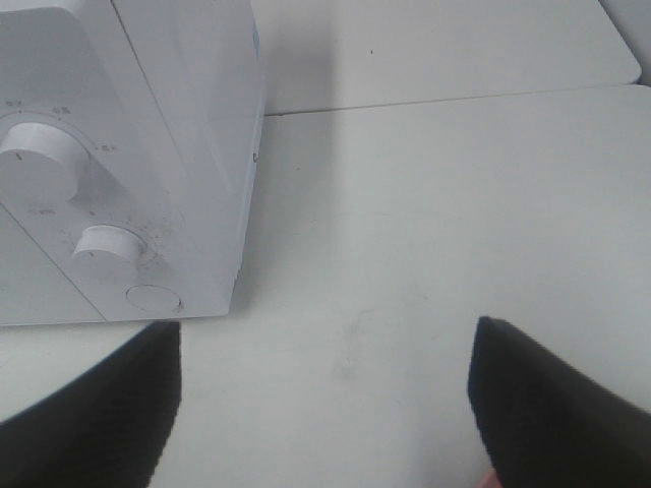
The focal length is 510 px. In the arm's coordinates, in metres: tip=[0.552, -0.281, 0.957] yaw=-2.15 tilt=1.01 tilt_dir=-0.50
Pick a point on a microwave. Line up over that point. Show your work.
Microwave: at (154, 122)
Where the gripper would land: below the picture
Gap right in the picture ≈ -0.089 m
Gap up in the picture ≈ 0.146 m
Picture right, in the arm's axes = (cos(yaw), sin(yaw)) = (cos(-2.15), sin(-2.15)) = (-0.547, -0.837)
Picture up, in the arm's axes = (-sin(yaw), cos(yaw)) = (0.837, -0.547)
Move = gap right × picture right + gap up × picture up = -0.089 × (-0.547, -0.837) + 0.146 × (0.837, -0.547) = (0.171, -0.005) m
Target = tip + move = (0.552, -0.281) + (0.171, -0.005) = (0.723, -0.286) m
Distance to move = √(0.171² + (-0.005)²) = 0.171 m
Lined up before moving (within 0.02 m)? 0.171 ≥ 0.02, so no
